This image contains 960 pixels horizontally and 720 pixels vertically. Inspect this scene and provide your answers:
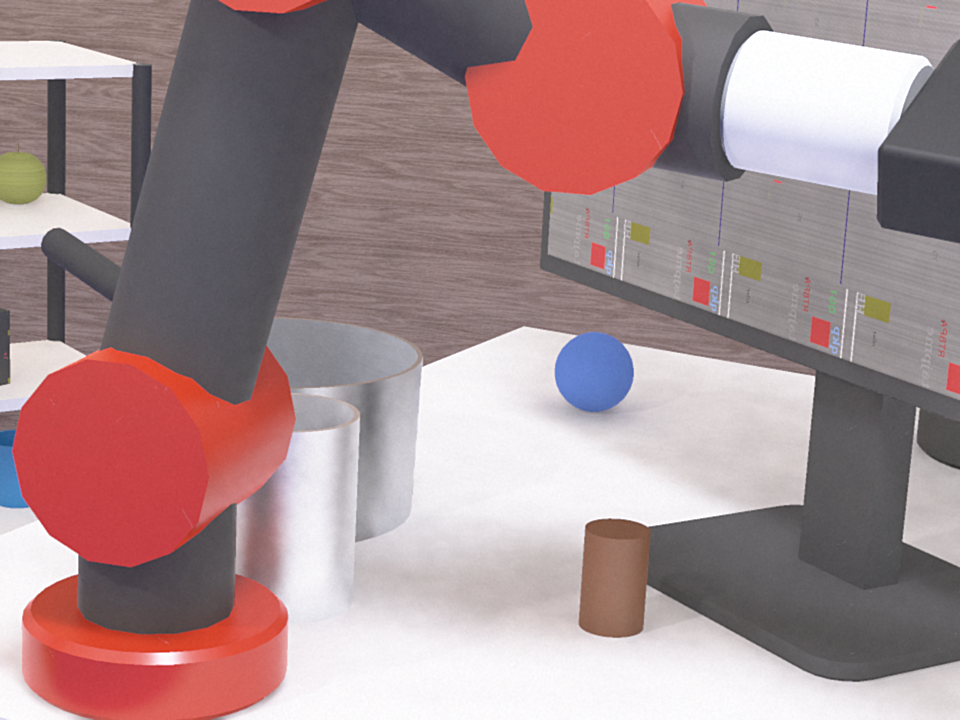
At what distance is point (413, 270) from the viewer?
3.61m

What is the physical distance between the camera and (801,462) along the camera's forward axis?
55.97 inches

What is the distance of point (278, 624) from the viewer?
1.00 m

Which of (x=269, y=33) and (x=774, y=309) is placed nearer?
(x=269, y=33)

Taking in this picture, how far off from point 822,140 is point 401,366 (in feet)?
1.54

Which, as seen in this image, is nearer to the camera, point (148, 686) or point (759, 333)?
point (148, 686)

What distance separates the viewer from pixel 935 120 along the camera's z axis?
85.8 cm

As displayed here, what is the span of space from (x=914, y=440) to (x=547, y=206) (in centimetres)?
32.5

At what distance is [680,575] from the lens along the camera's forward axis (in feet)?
3.82

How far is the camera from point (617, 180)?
0.91 meters

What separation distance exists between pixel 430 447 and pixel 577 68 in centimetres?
54.2

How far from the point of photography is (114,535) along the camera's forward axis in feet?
3.12

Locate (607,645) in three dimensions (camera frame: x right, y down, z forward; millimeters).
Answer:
(65, 146, 1086)

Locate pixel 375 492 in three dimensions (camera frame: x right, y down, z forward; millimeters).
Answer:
(-60, 76, 1222)

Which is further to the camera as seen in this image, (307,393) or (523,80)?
(307,393)

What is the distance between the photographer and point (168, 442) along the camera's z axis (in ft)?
3.06

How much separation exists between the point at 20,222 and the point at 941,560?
1308 mm
